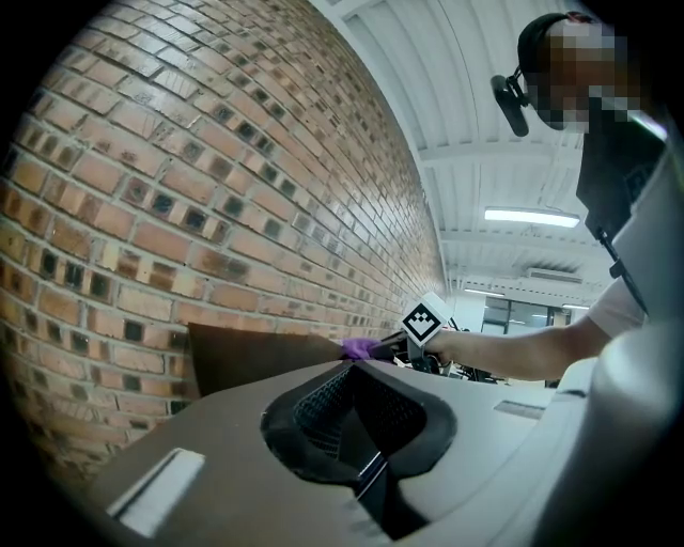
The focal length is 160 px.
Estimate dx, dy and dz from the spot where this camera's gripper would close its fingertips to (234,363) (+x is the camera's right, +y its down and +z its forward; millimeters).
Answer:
(-172, 78, 80)

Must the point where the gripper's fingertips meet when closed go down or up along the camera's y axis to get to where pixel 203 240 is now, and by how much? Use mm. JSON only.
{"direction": "up", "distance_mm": 120}

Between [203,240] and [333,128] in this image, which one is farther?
[333,128]

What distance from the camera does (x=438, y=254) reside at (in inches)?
100.58

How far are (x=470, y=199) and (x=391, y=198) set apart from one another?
6.198ft

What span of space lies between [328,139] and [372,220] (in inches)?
15.50

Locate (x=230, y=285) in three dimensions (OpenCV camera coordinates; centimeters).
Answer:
(-25.9, 2.6, 31.3)

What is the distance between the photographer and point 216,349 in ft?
0.66

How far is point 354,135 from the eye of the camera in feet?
1.84

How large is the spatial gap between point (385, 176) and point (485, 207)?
1.48m

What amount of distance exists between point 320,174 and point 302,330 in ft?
1.66

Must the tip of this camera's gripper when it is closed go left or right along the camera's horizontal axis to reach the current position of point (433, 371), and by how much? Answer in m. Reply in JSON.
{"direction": "right", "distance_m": 0.165}

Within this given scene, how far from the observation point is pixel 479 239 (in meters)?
2.41

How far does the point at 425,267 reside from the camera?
1.76 meters

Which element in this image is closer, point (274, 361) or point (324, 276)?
point (274, 361)

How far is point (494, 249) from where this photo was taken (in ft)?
8.69

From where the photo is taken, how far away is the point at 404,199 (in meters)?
1.04

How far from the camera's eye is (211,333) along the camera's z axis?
240 millimetres

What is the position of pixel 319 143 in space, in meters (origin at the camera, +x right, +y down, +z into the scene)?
(-0.091, -0.428, 0.439)

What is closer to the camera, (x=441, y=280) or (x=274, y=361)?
(x=274, y=361)

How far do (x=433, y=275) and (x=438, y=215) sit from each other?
3.524ft

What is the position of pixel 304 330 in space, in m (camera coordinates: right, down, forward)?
(-0.138, 0.183, 0.494)

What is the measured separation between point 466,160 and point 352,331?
6.124 feet

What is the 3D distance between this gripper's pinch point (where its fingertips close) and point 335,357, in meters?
0.31

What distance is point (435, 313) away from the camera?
257 mm

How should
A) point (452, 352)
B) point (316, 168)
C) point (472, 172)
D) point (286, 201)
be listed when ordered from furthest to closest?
point (472, 172) > point (316, 168) > point (286, 201) > point (452, 352)

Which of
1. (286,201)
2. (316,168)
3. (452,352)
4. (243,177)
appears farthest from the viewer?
(316,168)
